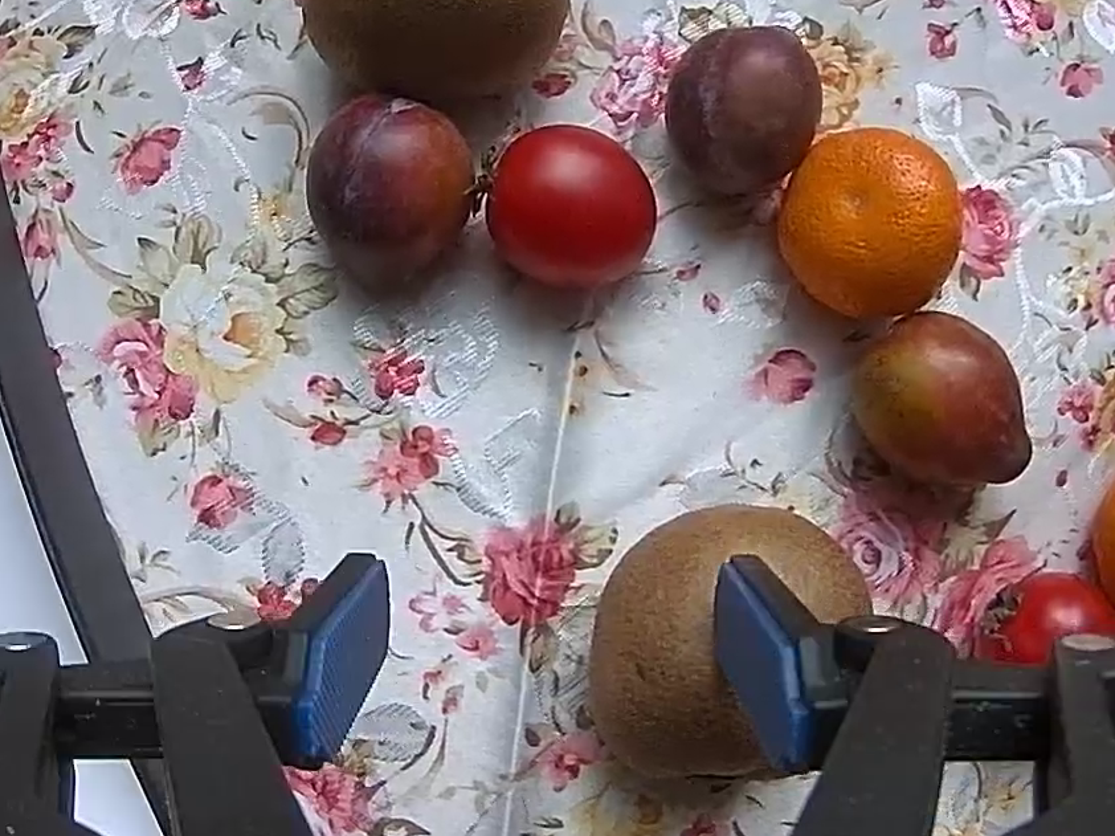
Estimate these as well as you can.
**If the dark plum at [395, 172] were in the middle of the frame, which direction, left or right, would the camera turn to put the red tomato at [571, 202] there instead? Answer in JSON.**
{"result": "right"}

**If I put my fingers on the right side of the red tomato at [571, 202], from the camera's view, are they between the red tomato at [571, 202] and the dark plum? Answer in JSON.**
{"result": "no"}

